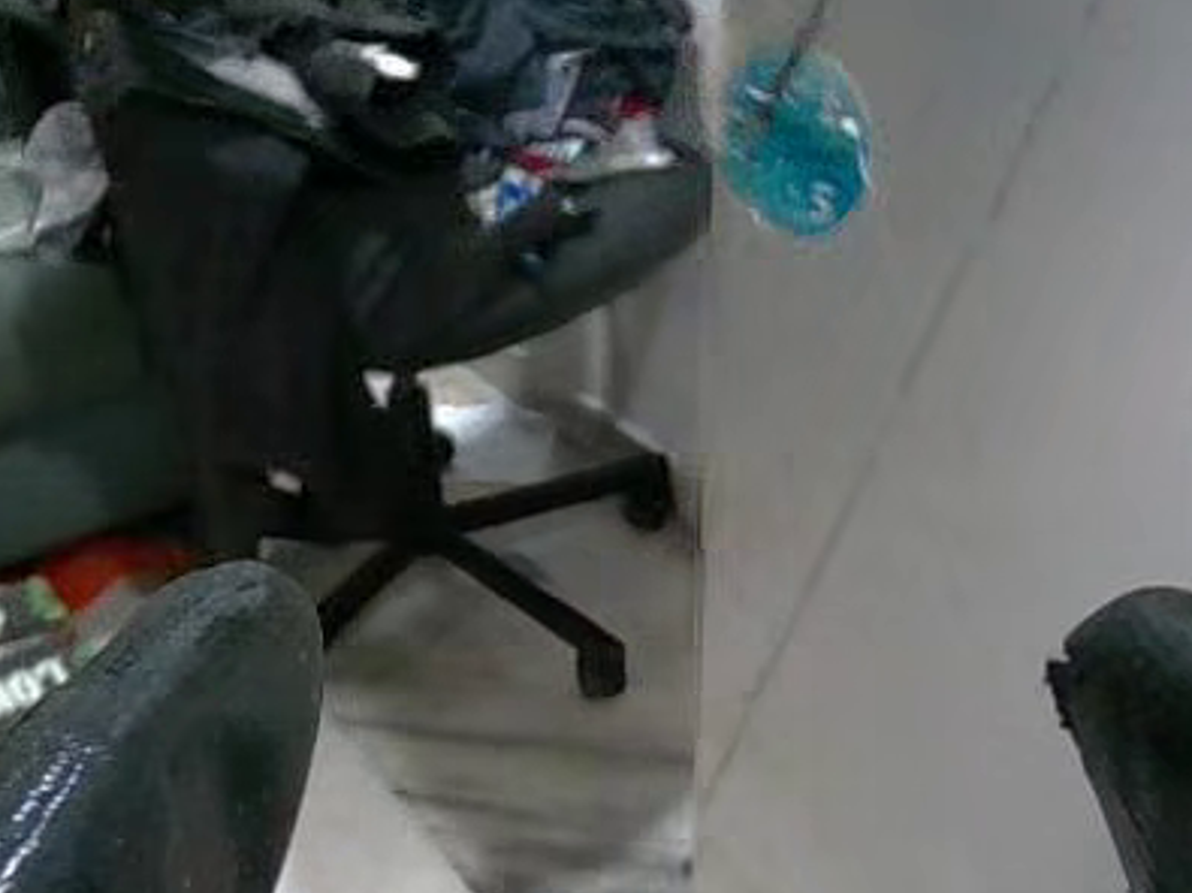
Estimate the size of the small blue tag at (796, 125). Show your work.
Actual size ~ 5.3 cm
Edge pixels: (796, 64), (796, 233)
Apparent size = 233 - 64 = 169 px
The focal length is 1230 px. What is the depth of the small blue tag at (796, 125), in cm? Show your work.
Depth = focal length * actual size / apparent size = 1230 * 5.3 / 169 = 38.6 cm
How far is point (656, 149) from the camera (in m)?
1.113
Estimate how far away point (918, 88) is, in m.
0.355
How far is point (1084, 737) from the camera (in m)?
0.101
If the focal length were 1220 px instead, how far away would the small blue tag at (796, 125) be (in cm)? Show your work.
Depth = focal length * actual size / apparent size = 1220 * 5.3 / 169 = 38.3 cm
